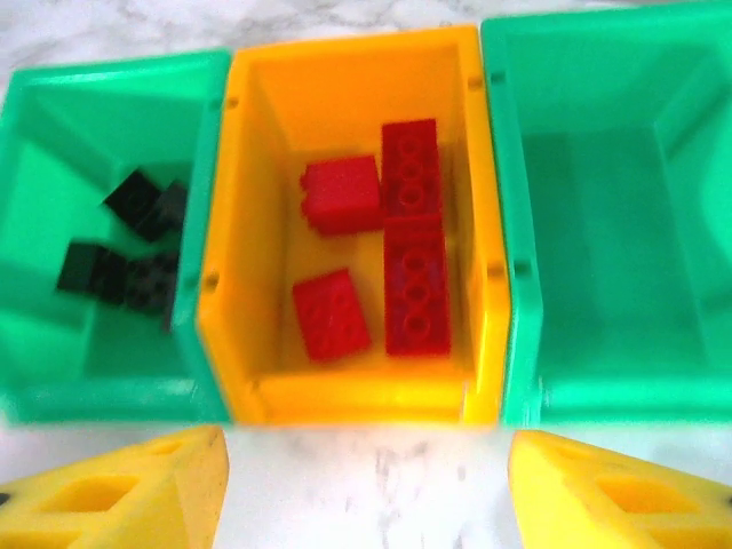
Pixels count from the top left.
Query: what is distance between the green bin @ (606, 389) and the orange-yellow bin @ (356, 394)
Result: Around 4.1in.
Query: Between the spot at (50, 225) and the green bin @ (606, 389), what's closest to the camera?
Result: The green bin @ (606, 389) is closer.
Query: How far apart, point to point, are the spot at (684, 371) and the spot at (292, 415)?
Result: 6.6in
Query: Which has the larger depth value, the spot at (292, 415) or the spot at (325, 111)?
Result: The farther one is the spot at (325, 111).
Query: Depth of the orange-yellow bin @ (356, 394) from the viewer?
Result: 7.8in.
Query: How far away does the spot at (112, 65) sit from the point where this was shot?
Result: 9.0in, roughly.
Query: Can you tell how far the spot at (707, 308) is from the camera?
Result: Roughly 8.8in from the viewpoint.
